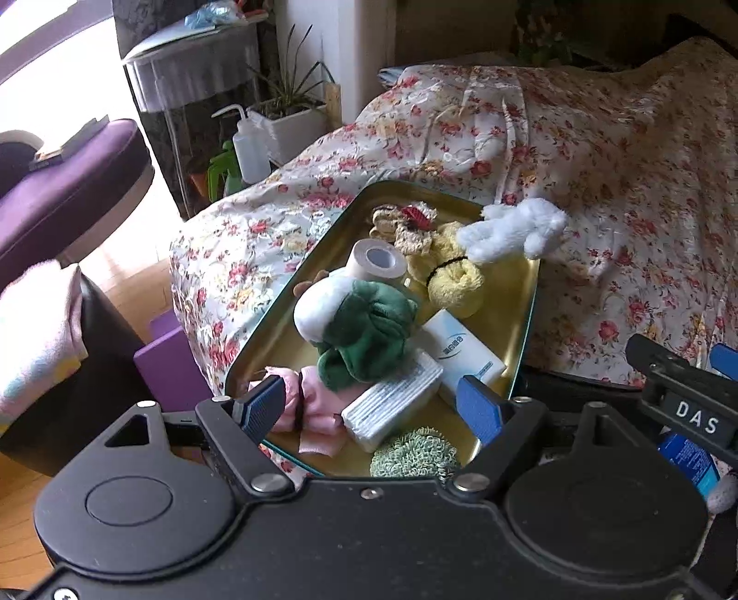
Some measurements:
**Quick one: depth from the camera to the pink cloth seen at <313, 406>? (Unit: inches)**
about 9 inches

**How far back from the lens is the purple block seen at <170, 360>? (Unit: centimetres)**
about 49 centimetres

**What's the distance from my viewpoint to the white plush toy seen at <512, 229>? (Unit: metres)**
about 0.28 metres

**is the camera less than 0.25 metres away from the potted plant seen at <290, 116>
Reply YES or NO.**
NO

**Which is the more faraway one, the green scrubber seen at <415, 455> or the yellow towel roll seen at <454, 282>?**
the yellow towel roll

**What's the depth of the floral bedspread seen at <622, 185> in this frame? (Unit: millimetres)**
about 408 millimetres

